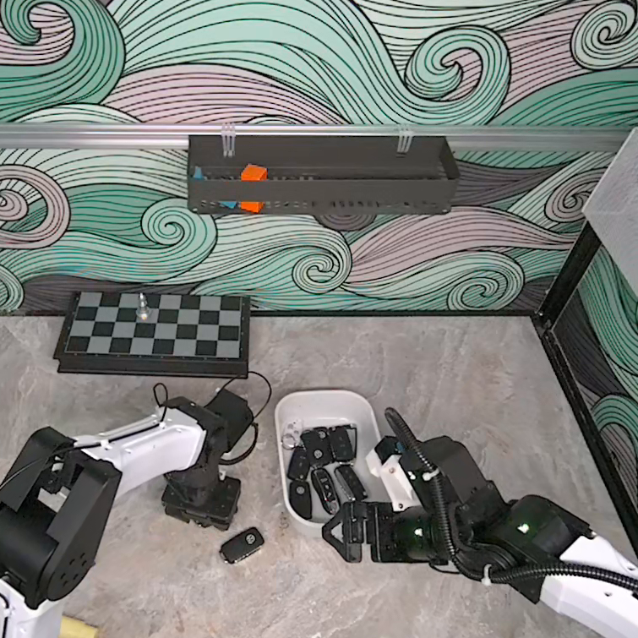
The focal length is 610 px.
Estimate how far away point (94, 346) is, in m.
1.13
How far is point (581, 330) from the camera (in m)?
1.18
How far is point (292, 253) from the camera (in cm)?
118.0
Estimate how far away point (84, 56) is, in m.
0.89
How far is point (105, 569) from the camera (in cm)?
91.1
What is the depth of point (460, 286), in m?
1.24
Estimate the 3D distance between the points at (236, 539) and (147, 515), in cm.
14.5
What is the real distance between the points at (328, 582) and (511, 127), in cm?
76.2
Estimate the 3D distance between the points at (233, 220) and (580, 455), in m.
0.72
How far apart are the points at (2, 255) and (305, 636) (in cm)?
85.6
